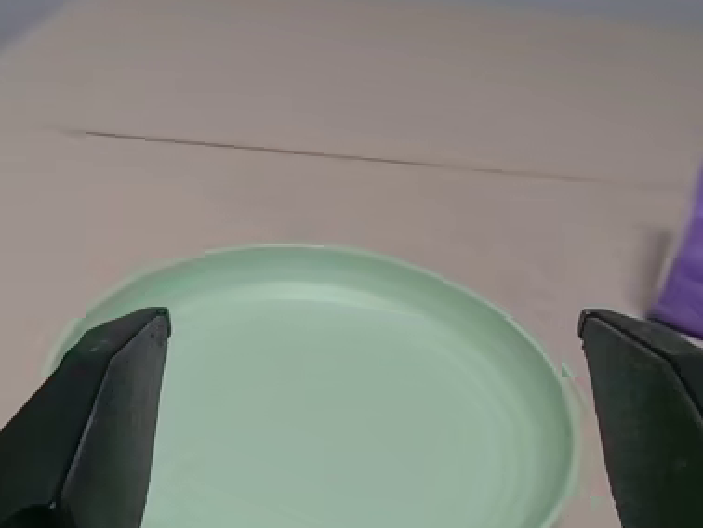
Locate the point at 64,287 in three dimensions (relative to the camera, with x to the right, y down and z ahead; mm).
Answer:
(-136, 11, 341)

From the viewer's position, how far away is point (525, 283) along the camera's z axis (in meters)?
0.389

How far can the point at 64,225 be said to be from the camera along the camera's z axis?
39.2 cm

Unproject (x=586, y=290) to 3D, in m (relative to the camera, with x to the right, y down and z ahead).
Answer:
(0.123, 0.014, 0.389)

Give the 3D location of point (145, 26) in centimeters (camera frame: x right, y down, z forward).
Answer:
(-21.5, -24.8, 76.4)

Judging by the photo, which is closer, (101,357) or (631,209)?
(101,357)

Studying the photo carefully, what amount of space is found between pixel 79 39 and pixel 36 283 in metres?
0.438

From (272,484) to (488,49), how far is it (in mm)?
677

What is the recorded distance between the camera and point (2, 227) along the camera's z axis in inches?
15.09

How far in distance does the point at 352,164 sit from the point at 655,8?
98.2 cm

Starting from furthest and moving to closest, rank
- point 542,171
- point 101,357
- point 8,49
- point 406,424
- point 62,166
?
1. point 8,49
2. point 542,171
3. point 62,166
4. point 406,424
5. point 101,357

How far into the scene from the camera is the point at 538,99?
67.1cm

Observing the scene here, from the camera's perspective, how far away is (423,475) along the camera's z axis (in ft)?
0.829

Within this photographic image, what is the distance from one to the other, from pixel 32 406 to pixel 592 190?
1.528 feet

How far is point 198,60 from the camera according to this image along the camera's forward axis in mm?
676

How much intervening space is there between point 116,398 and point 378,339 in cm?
22.5

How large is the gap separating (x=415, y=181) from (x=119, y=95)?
0.255 metres

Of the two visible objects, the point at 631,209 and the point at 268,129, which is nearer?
the point at 631,209

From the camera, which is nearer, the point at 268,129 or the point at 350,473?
the point at 350,473

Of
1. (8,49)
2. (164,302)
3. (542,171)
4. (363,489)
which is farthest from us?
(8,49)

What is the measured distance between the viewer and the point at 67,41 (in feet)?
2.264

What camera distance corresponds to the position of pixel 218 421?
0.266 metres

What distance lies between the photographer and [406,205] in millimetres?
456
